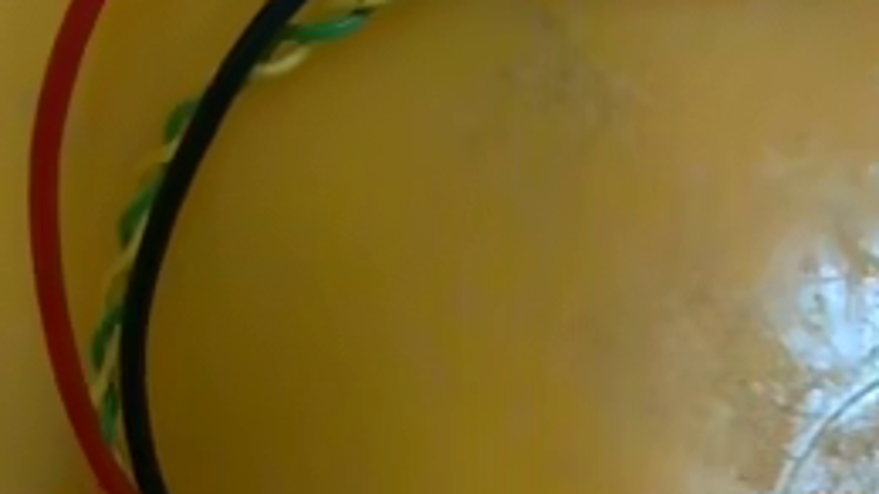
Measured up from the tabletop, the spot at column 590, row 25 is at zero inches.
